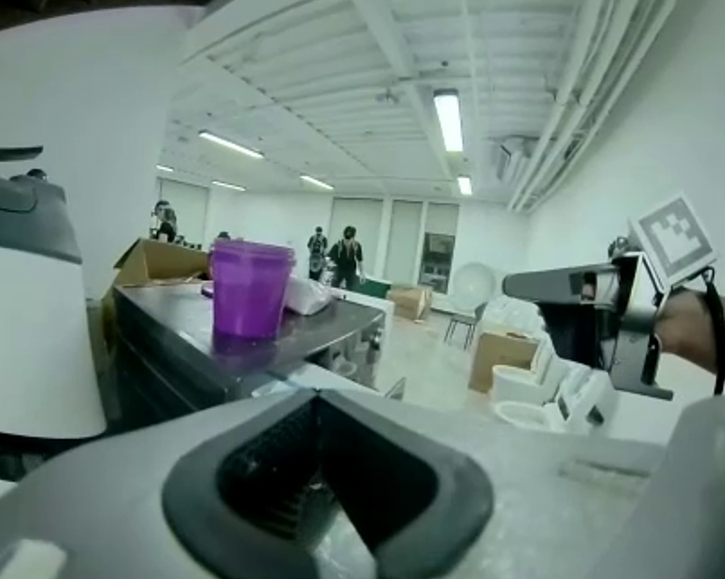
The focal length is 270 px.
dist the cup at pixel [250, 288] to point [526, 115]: 320 centimeters
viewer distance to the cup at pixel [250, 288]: 44 centimeters
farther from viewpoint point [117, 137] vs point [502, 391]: Point [502, 391]
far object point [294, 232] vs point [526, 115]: Point [294, 232]
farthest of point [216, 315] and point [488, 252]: Point [488, 252]
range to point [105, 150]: 91 centimeters
